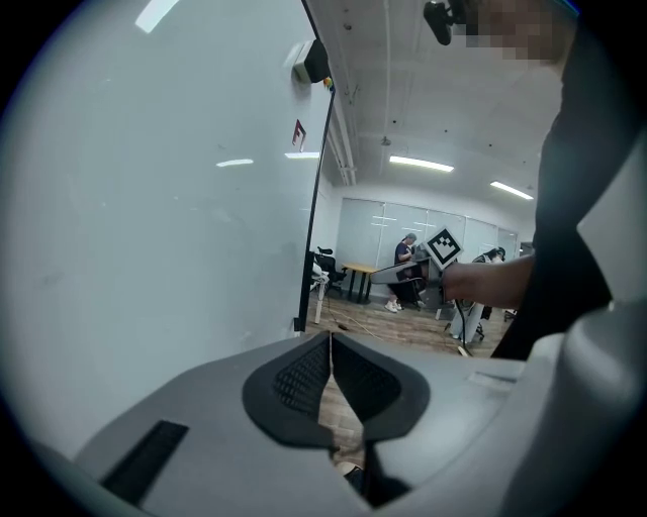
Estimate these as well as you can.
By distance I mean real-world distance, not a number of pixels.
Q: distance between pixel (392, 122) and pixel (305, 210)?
approx. 354.3 centimeters
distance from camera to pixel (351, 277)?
approx. 358.8 centimeters
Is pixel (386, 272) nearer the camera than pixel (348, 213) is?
yes
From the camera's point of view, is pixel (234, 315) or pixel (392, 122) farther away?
pixel (392, 122)
